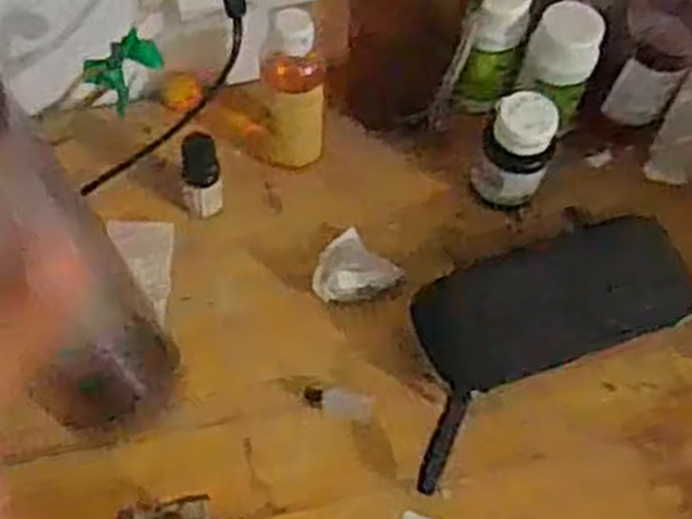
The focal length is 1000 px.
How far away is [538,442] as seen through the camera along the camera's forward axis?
578mm

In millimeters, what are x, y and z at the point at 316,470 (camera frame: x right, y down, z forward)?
(-16, 117, 549)

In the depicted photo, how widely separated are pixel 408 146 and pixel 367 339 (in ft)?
0.463

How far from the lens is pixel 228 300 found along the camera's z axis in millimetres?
589

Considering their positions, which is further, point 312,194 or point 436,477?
point 312,194

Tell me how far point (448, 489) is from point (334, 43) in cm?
27.2

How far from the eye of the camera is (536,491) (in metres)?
0.561

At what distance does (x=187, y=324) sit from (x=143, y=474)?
0.091 meters

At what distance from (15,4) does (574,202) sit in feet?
1.188

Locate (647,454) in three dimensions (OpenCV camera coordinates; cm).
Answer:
(17.2, 11.1, 57.4)

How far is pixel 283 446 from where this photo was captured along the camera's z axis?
0.554 meters

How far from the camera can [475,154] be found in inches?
25.29

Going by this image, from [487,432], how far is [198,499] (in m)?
0.168

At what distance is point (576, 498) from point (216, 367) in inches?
8.47

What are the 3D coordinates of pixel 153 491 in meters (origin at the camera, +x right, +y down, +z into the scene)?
(-0.104, 0.125, 0.532)

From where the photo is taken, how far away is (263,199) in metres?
0.634

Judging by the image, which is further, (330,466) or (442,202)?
(442,202)

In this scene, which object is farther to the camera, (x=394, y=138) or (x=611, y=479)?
(x=394, y=138)

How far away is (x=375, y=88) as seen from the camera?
2.078 feet

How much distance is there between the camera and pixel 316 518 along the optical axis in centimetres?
54.0

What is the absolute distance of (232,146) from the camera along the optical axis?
640mm
